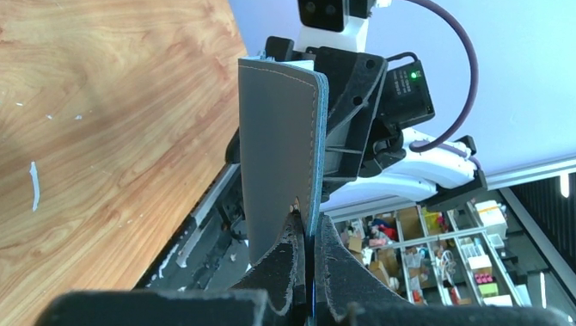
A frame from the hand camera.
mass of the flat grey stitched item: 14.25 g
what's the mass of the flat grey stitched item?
The flat grey stitched item has a mass of 14.25 g.
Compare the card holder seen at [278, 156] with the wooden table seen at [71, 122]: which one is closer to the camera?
the card holder
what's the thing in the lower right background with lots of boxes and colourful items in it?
It's a shelving unit.
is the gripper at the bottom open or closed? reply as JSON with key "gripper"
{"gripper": "closed"}
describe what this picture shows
A dark gripper holds a flat grey stitched item beside a wood-grain tabletop, with a black and white robot arm and cluttered shelves behind.
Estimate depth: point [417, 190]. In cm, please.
57.0 centimeters
